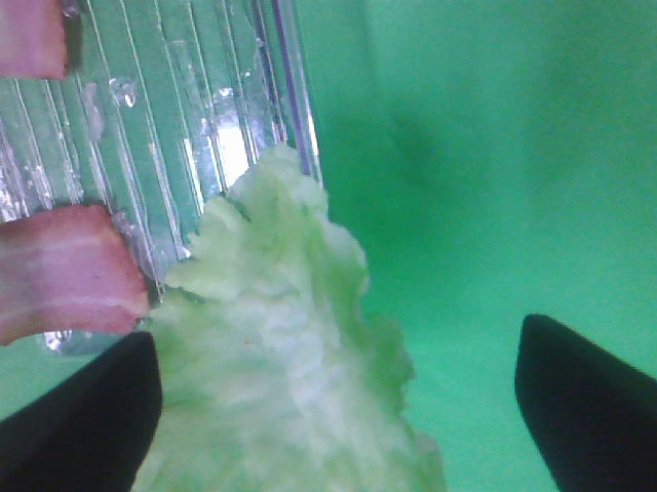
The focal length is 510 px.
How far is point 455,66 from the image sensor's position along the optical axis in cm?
16.0

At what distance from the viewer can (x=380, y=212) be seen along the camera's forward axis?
175 mm

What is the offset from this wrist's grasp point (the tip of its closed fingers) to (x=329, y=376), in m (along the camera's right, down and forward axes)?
(0.000, 0.007, 0.009)

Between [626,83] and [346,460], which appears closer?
[346,460]

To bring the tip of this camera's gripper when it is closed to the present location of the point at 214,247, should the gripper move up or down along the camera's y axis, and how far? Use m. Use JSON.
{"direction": "up", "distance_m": 0.024}

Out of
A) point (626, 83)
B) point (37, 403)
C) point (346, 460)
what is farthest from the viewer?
point (626, 83)

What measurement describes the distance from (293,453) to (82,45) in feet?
0.468

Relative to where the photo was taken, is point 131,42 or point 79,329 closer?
point 131,42

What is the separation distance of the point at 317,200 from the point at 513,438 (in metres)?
0.134

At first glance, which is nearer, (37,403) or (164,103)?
(37,403)

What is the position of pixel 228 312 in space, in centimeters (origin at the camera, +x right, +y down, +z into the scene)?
(-3.2, 2.7, 16.4)

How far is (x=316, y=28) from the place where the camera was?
161 mm

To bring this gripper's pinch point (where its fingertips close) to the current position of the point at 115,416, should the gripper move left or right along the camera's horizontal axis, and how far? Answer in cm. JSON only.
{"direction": "left", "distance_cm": 4.0}

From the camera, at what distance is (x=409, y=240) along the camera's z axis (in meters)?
0.176

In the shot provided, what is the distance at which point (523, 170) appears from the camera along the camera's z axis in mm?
166

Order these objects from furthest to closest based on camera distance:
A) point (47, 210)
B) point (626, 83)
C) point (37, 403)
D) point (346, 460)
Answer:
point (47, 210)
point (626, 83)
point (346, 460)
point (37, 403)

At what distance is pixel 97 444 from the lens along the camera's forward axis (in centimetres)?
9.1

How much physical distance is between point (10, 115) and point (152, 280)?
0.244 feet

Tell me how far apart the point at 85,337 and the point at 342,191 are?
4.54 inches

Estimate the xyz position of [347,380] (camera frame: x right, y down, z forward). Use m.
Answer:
(0.005, 0.037, 0.123)

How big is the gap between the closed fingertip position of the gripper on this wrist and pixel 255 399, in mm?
36

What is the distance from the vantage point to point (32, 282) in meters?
0.185

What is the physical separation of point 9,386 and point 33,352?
0.021m

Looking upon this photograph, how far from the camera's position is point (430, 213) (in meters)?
0.173

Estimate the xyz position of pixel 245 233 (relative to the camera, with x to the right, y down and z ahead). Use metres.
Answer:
(-0.028, 0.002, 0.172)

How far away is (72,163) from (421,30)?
0.126 meters

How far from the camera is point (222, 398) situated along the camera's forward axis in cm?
14.8
